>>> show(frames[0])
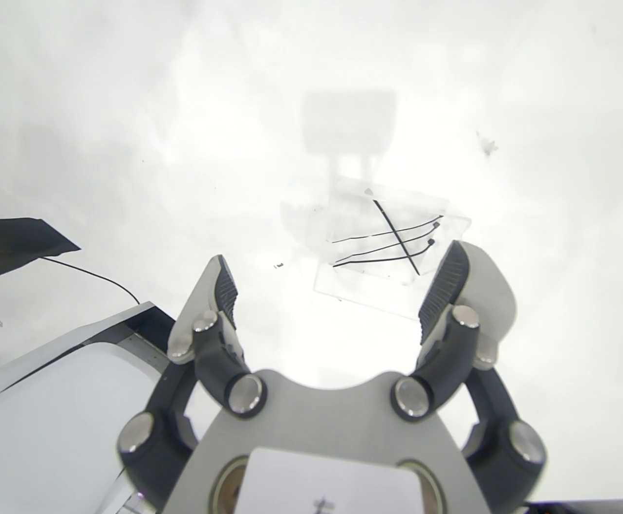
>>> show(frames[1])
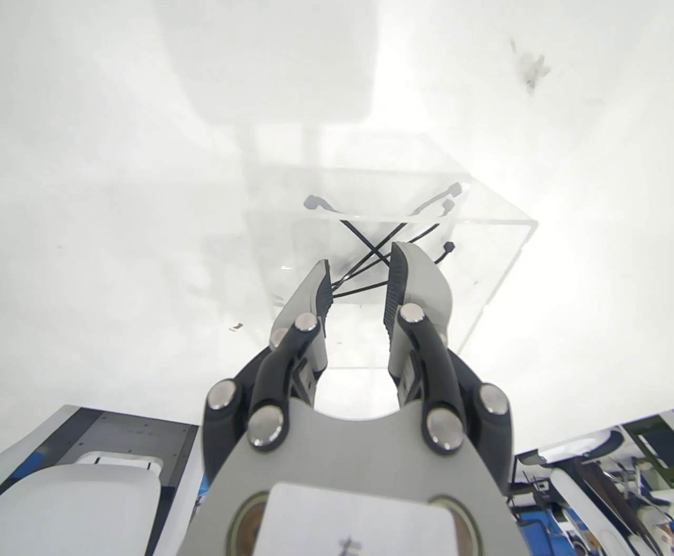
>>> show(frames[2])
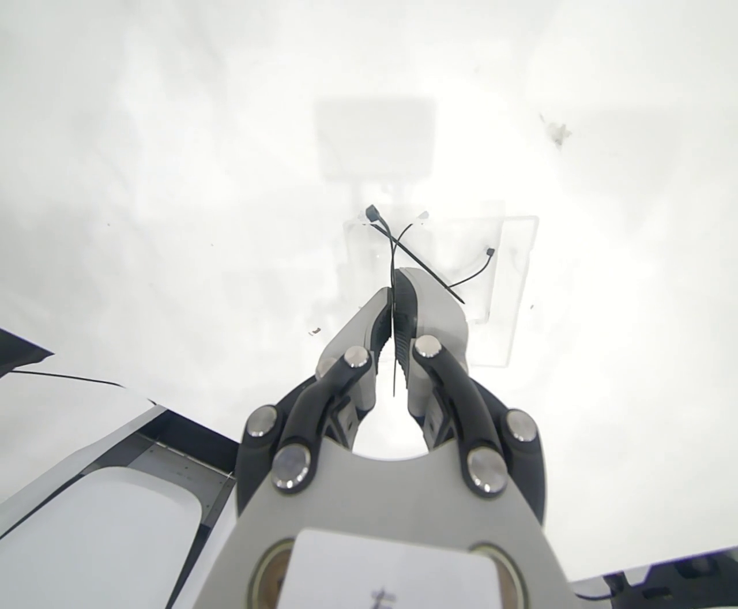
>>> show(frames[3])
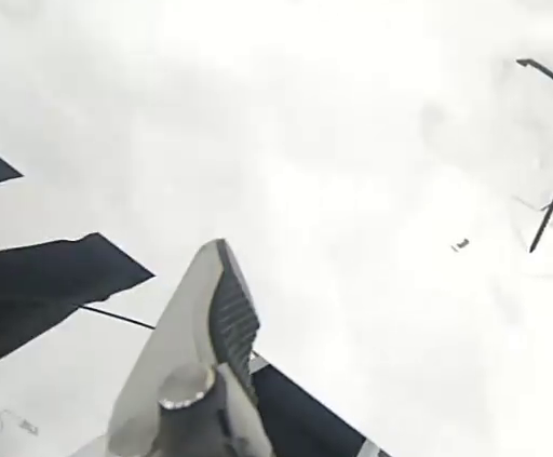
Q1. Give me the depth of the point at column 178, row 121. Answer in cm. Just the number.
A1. 33.8

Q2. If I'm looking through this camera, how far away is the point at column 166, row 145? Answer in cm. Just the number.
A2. 35.7

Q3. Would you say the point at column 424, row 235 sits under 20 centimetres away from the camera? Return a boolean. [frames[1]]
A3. true

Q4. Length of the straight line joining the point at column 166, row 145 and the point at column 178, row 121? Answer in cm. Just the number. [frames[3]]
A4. 2.4

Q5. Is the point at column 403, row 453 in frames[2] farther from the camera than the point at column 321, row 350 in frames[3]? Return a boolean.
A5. false

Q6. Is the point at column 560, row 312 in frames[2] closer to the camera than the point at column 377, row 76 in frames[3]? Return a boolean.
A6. true

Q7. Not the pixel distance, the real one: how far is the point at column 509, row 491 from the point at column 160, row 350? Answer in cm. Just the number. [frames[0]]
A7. 78.6

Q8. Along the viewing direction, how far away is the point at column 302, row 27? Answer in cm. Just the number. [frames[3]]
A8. 24.6

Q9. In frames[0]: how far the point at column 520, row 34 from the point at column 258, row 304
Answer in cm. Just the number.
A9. 31.3

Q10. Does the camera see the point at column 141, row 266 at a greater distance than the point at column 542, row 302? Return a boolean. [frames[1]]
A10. false

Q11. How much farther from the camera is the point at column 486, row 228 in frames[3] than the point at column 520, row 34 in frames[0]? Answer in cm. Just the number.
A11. 12.1

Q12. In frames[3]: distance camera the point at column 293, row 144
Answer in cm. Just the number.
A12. 28.6

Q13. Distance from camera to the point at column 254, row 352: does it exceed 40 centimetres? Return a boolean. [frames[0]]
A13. false

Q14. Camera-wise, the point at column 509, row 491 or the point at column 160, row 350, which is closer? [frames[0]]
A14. point at column 509, row 491

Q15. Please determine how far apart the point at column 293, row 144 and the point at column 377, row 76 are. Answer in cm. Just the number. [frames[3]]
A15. 7.2

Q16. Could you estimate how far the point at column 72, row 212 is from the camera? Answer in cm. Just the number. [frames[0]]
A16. 28.5

